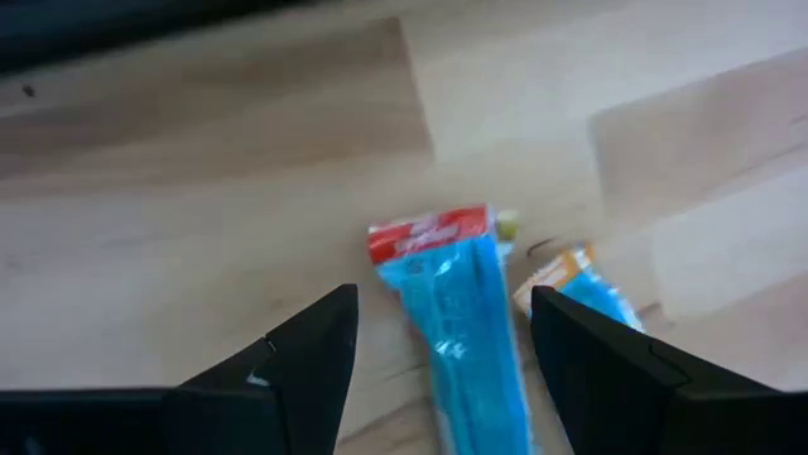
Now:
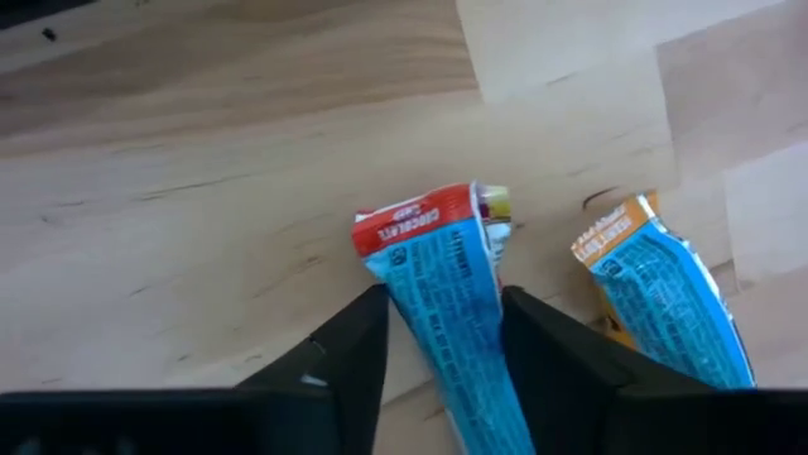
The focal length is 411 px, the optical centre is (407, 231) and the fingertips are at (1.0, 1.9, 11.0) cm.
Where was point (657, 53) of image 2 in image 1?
[592, 122]
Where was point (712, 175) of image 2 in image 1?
[639, 228]
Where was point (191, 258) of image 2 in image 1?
[167, 297]
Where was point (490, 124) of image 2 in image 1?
[442, 179]
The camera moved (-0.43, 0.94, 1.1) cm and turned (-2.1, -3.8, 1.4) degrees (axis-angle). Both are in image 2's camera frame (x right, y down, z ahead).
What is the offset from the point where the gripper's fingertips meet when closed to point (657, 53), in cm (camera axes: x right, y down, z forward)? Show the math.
Same point in image 1: (592, 122)
Lens distortion: small
With the camera's turn undone = (592, 122) rotated by (2.1, 3.8, -1.4) degrees = (625, 97)
Disparity in y = 97 - 53 = 44 px
Pixels from centre = 97 - 231 = -134 px
Depth = (focal length × move down - pixels from centre × move ahead) / disparity = (411 × 0.94 - (-134) × 1.1) / 44 = (386.34 - (-147.4)) / 44 = 533.74 / 44 = 12.1 cm
Right of the camera ≈ 7.5 cm
Down from the camera ≈ -5.3 cm
From the fingertips = (right, down, depth) - fingertips = (7.5, -5.3, 12.1) - (1.0, 1.9, 11.0) = (6.5, -7.2, 1.1) cm
Between the fingers? no
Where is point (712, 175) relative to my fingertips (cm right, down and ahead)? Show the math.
Same point in image 1: (639, 228)
Lens distortion: small
With the camera's turn undone = (639, 228) rotated by (2.1, 3.8, -1.4) degrees = (676, 206)
Disparity in x = 676 - 712 = -36 px
Pixels from centre = 676 - 407 = 269 px
Depth = (focal length × move right - pixels from centre × move ahead) / disparity = (411 × (-0.43) - 269 × 1.1) / (-36) = (-176.73 - 295.9) / (-36) = -472.63 / (-36) = 13.1 cm
Right of the camera ≈ 9.9 cm
Down from the camera ≈ -1.8 cm
From the fingertips = (right, down, depth) - fingertips = (9.9, -1.8, 13.1) - (1.0, 1.9, 11.0) = (8.9, -3.7, 2.1) cm
Between the fingers? no
